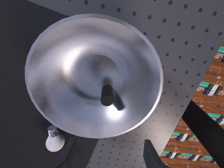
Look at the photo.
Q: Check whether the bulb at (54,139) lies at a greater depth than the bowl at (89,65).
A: Yep.
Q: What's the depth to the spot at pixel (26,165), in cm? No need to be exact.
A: 25
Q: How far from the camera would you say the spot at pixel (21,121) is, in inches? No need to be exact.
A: 8
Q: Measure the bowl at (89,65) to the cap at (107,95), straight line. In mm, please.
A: 46
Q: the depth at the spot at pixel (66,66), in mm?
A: 158
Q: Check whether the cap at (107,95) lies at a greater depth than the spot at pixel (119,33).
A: Yep.
